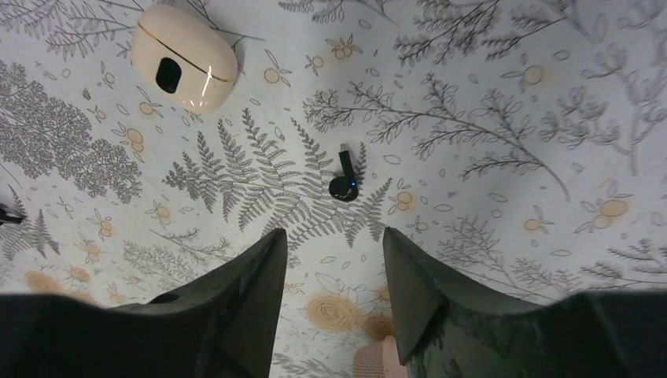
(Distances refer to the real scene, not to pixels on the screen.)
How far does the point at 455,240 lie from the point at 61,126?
278mm

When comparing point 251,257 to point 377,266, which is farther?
point 377,266

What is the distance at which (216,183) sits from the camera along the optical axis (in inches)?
9.13

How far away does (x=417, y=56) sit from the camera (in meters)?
0.17

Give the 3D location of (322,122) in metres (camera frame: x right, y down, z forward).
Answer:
(-0.008, -0.041, 0.197)

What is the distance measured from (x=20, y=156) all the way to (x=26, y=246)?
103 mm

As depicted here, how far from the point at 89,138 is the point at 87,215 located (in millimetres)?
73

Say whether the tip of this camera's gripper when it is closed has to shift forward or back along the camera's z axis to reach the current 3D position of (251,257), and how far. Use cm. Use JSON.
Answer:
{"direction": "back", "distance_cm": 4.4}

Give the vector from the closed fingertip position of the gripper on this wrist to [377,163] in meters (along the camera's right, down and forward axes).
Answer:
(0.025, -0.036, 0.054)

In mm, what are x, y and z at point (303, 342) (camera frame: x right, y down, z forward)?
(-30, 133, 303)

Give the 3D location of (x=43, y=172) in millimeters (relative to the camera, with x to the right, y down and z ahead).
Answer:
(-223, -16, 256)

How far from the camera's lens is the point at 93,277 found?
31.1 centimetres

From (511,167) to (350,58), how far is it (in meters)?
0.11

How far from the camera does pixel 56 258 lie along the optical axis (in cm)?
30.7

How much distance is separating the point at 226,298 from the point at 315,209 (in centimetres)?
15.5

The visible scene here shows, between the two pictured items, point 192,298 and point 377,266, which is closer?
point 192,298

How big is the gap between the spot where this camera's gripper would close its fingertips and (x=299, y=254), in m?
0.11

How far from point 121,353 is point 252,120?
17.6 cm

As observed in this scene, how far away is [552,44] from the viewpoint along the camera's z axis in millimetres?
158

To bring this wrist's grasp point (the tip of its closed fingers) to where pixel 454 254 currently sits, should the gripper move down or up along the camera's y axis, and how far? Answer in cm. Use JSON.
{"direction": "down", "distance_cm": 2.3}

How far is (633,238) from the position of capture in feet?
0.65

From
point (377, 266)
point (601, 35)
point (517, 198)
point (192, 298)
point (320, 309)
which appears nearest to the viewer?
point (192, 298)

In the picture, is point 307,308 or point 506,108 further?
point 307,308

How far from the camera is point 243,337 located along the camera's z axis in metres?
0.08

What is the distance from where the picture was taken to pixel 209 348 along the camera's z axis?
61 millimetres

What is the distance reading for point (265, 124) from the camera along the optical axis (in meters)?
0.20

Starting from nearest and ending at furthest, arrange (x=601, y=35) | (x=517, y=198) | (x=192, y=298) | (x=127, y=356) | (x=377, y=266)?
(x=127, y=356)
(x=192, y=298)
(x=601, y=35)
(x=517, y=198)
(x=377, y=266)
